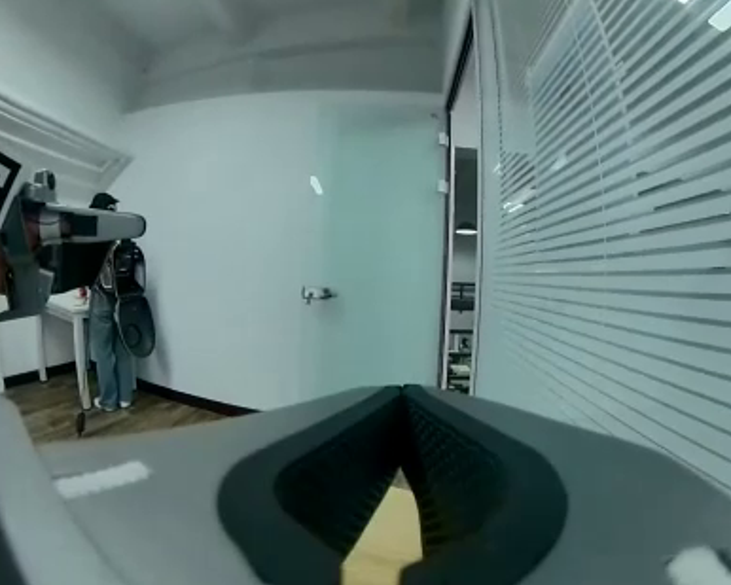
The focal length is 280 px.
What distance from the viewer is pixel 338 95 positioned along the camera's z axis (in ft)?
5.704

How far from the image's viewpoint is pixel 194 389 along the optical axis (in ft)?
6.821

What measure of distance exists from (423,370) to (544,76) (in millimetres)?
1647

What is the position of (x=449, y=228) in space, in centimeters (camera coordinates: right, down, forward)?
(51.6, -39.2, 167.3)

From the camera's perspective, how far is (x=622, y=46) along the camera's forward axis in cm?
20.4

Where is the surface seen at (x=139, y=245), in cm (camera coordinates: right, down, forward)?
(-190.0, -33.2, 209.4)

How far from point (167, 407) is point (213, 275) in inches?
43.25

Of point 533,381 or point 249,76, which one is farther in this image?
point 249,76

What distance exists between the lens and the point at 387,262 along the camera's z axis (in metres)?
1.754

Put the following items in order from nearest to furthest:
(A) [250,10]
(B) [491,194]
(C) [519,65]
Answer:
(C) [519,65], (B) [491,194], (A) [250,10]

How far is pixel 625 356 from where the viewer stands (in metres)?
0.274

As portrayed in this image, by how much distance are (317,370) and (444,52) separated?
7.705ft

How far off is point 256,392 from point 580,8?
93.62 inches

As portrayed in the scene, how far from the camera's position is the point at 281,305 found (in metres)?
1.896

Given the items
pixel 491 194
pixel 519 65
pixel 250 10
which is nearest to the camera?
pixel 519 65

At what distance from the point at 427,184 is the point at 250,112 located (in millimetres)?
1447

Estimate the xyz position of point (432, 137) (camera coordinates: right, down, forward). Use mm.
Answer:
(422, -1003, 1643)

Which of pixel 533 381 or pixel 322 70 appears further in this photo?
pixel 322 70

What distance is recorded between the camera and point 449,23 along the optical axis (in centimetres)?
124.9

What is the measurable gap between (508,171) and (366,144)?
1.328 metres

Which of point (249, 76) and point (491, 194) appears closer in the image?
point (491, 194)

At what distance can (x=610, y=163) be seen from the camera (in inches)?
11.20

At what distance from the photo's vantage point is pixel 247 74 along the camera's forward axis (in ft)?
6.197
